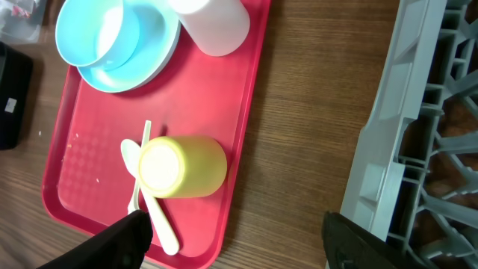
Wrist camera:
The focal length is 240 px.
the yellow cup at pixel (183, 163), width I'd put it at 6 cm.
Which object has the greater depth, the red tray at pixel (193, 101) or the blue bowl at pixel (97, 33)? The blue bowl is farther.
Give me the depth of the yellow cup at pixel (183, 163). I'd estimate 21 cm.
